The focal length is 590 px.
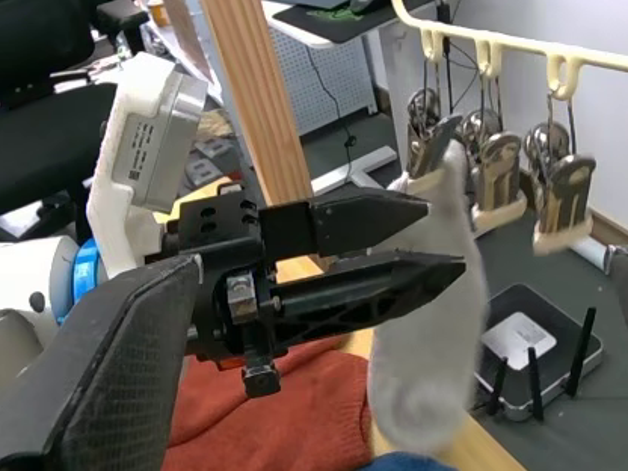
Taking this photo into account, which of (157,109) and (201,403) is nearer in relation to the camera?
(157,109)

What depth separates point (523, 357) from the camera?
3.637 feet

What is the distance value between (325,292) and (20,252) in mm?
122

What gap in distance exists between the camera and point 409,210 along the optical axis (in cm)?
23.3

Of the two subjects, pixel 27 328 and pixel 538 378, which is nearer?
pixel 27 328

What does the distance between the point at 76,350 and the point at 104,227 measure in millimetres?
146

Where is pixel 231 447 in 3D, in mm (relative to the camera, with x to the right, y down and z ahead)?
(-55, 141, 403)

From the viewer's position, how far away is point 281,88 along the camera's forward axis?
49.5 centimetres

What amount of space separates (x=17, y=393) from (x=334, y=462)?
0.340 metres

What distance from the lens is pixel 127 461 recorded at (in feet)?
0.242

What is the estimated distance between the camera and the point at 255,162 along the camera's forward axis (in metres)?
0.505

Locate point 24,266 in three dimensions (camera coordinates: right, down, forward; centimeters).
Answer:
(-11.0, 1.2, 23.2)

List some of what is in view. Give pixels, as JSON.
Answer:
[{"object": "light grey ankle sock", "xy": [424, 314]}]

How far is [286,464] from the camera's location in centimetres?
38.8

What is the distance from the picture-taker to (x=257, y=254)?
0.667ft

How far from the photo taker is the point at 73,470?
2.47 inches

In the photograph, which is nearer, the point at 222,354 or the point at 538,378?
the point at 222,354
